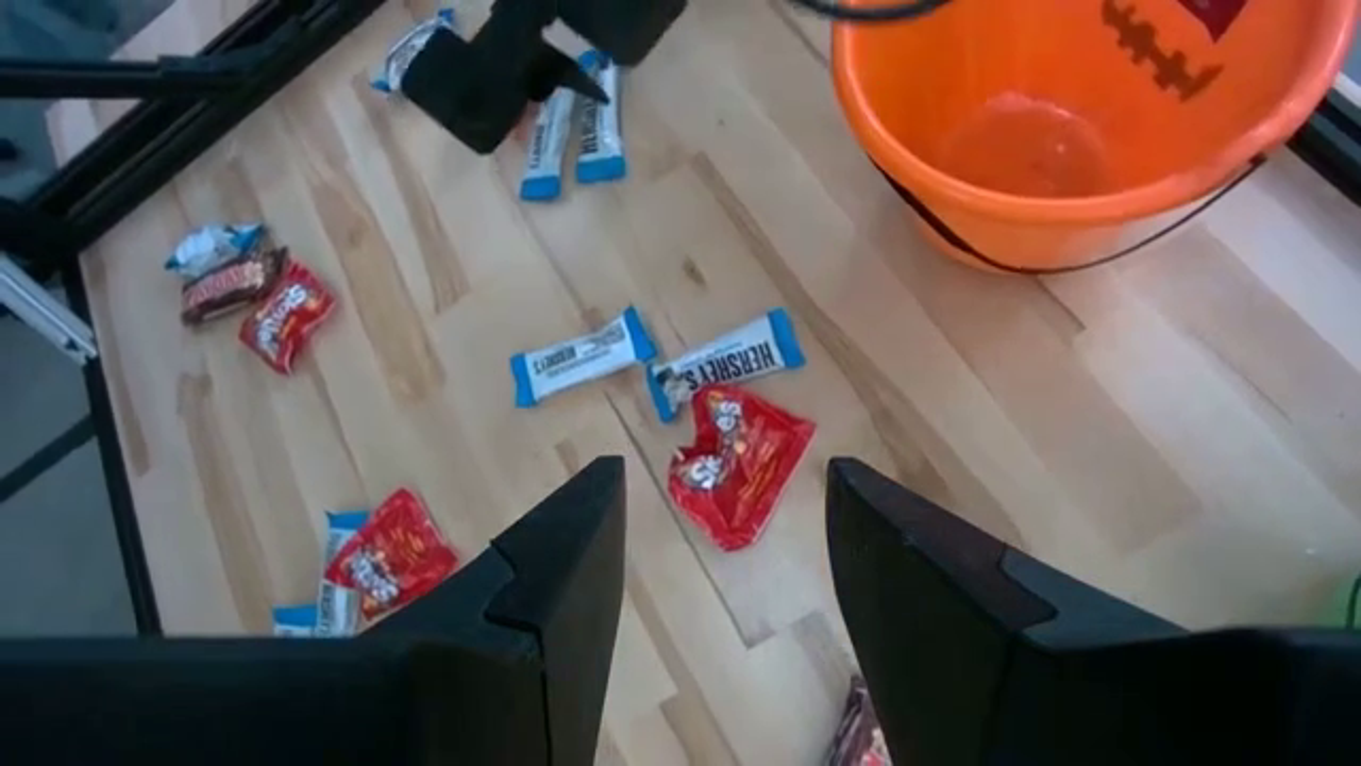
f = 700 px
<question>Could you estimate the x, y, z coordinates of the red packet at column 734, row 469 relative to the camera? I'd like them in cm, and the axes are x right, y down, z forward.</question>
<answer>(3.0, 4.7, 36.6)</answer>
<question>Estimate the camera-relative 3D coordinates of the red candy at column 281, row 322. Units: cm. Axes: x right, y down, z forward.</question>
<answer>(-28.0, -4.0, 48.8)</answer>
